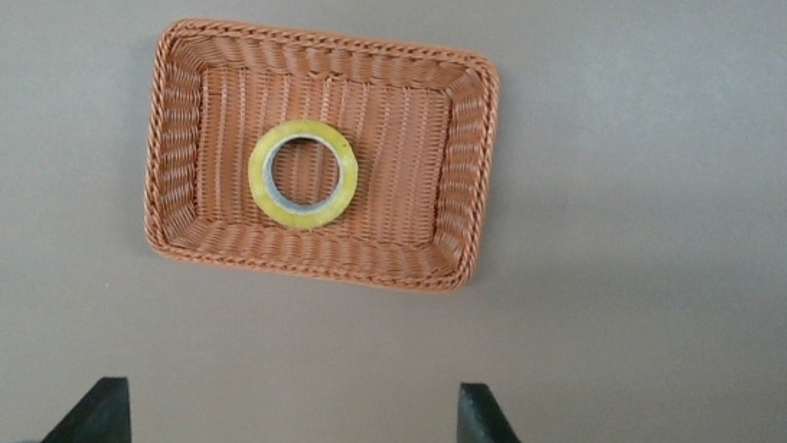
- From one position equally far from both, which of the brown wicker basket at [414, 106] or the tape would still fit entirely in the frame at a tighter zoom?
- the tape
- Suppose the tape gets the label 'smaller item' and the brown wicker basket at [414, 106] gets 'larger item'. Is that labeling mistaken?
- no
